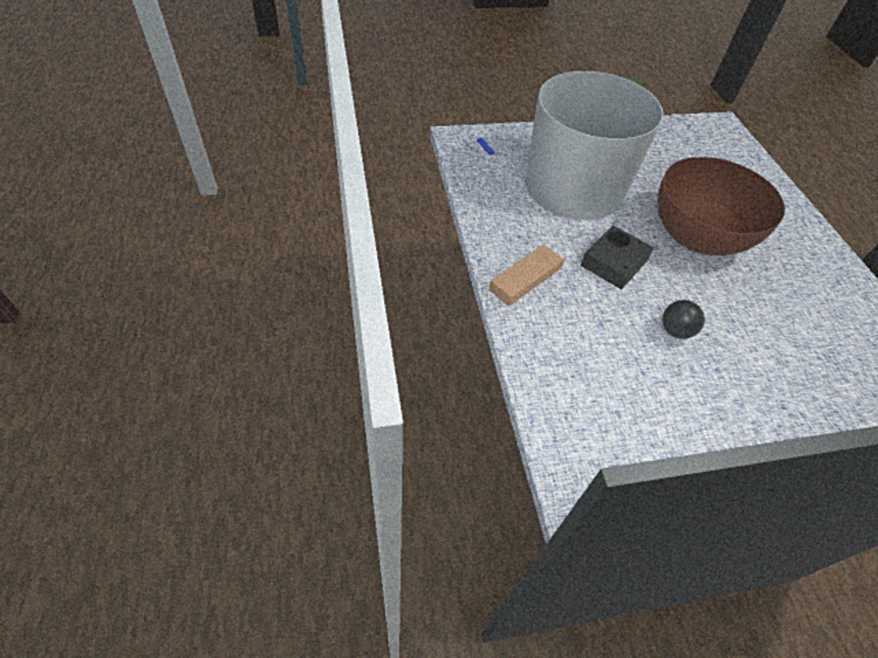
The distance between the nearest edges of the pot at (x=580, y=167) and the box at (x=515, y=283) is 13.0 cm.
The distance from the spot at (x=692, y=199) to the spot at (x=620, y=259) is 29.7 cm.
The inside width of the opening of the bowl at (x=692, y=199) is 23.5 cm.
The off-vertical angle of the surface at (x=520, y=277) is 90°.
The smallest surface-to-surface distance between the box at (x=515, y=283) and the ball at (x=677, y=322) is 21.0 cm.
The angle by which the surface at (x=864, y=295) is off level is 0°.
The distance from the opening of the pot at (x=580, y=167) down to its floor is 20.3 cm.
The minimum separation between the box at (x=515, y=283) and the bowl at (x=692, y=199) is 22.9 cm.
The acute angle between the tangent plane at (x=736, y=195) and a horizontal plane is 65°.
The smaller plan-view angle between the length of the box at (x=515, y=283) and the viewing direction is 43°.
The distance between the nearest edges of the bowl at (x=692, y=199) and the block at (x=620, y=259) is 5.2 cm.
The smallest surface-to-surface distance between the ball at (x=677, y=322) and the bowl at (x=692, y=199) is 14.7 cm.
